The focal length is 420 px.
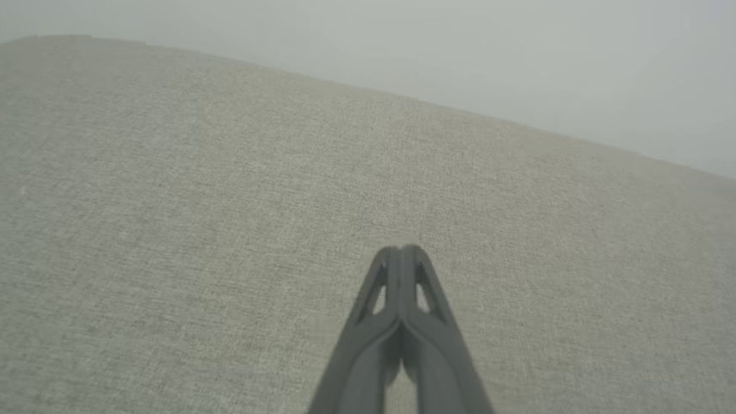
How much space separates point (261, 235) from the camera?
240 mm

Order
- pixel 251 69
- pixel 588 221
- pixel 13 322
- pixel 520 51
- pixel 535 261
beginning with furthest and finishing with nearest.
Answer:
1. pixel 520 51
2. pixel 251 69
3. pixel 588 221
4. pixel 535 261
5. pixel 13 322

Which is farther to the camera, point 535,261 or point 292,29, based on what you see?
point 292,29

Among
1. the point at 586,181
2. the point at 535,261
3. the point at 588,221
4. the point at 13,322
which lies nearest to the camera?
the point at 13,322

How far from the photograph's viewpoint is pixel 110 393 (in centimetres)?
16.7

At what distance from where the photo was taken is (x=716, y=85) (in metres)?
0.554

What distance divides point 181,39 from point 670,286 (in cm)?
67.8

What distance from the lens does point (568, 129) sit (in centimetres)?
63.0

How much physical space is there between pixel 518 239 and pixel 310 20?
467 mm

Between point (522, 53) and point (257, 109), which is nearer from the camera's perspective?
point (257, 109)

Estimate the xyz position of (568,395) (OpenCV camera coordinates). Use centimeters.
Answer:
(9.7, 9.2, 18.7)

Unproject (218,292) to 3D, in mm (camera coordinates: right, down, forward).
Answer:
(-72, 42, 208)

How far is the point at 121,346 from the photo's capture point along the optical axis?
182mm

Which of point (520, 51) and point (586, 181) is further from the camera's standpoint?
point (520, 51)

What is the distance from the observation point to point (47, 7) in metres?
0.649

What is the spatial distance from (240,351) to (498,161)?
10.02 inches

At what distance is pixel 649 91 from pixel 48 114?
0.699 metres

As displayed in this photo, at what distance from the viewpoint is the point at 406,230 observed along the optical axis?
258mm

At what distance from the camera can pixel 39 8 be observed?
654mm

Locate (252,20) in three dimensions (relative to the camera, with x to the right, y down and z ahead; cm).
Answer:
(-15.9, -25.9, 60.9)

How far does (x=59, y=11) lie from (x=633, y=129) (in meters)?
0.880

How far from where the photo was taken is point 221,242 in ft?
0.765

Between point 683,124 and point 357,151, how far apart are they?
1.887ft
